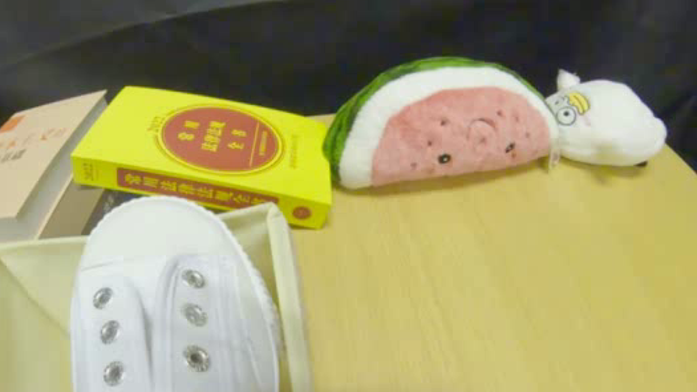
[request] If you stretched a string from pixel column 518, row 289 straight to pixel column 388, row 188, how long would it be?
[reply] roughly 0.202 m
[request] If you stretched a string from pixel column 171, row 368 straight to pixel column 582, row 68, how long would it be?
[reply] roughly 1.007 m
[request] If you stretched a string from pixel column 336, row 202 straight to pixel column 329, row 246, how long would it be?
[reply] roughly 0.076 m
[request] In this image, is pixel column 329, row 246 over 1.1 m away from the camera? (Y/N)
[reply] N
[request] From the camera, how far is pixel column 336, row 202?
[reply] Depth: 0.489 m.
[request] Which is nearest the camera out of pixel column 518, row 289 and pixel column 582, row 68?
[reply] It's pixel column 518, row 289.
